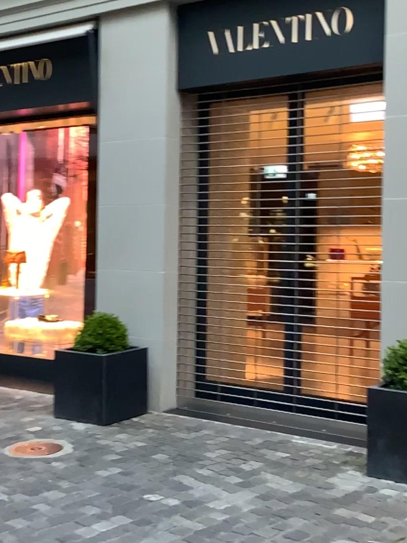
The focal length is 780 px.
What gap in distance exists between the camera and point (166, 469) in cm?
454

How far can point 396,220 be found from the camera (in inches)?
193

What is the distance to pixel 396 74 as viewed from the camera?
192 inches

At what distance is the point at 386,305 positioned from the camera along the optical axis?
5.01m

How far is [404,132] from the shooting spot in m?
4.86

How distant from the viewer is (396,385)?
173 inches

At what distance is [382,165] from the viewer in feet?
16.3

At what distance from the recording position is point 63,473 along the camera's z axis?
4452 mm

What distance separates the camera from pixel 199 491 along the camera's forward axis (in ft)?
13.6
